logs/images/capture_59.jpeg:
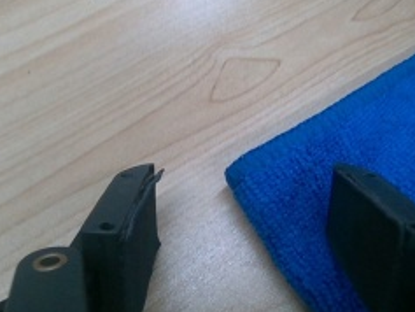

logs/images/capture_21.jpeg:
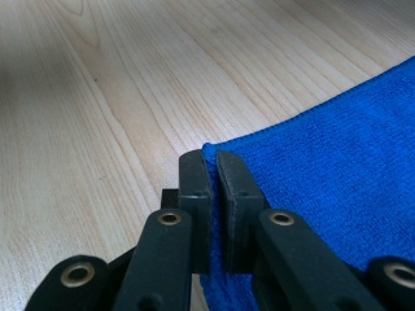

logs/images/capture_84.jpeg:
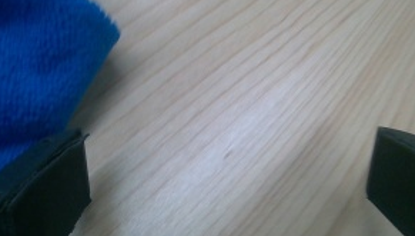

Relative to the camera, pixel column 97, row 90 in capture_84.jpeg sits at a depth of 121 mm.
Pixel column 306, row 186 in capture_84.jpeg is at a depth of 108 mm.
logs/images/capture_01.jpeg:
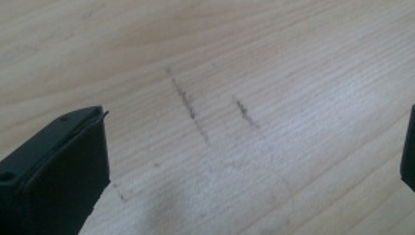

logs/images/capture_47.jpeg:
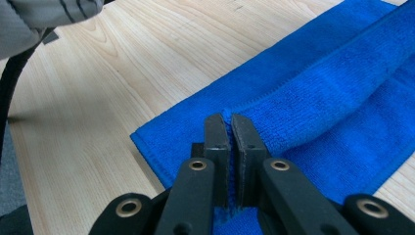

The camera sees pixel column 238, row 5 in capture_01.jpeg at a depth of 170 mm.
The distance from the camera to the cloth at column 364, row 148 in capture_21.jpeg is 120 mm.
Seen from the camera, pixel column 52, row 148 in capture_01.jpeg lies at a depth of 72 mm.
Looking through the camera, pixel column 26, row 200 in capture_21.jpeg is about 126 mm away.
